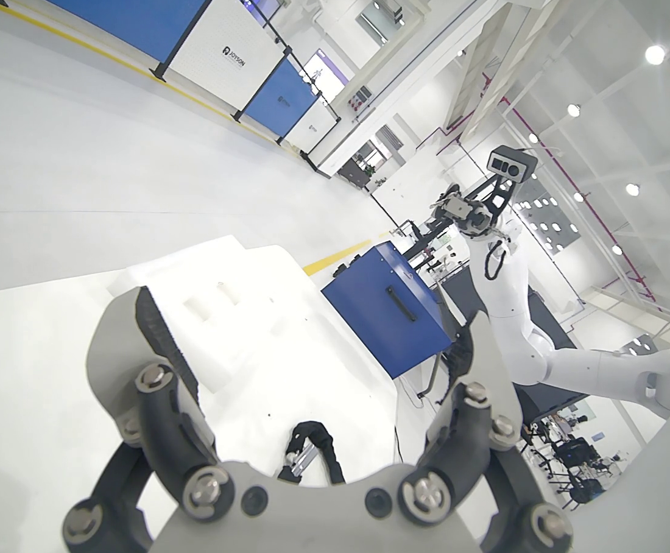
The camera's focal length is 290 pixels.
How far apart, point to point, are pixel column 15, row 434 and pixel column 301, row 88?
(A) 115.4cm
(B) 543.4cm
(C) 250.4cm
(B)
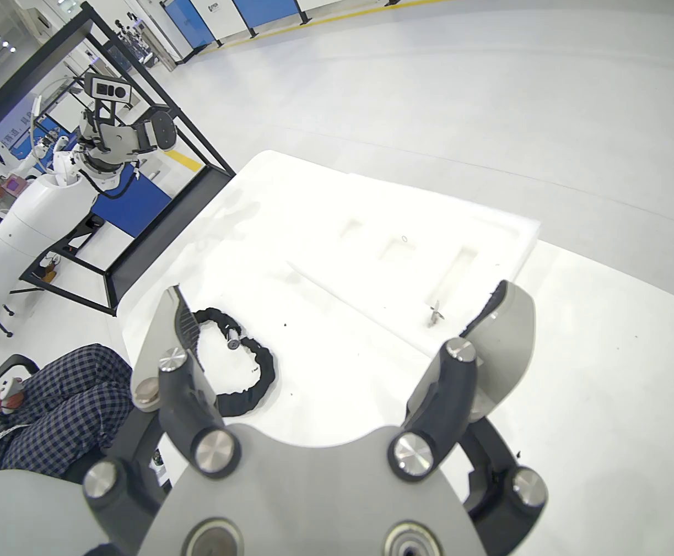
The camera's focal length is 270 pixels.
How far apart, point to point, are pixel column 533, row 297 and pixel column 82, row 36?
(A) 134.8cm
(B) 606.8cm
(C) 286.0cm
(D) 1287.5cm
(A)
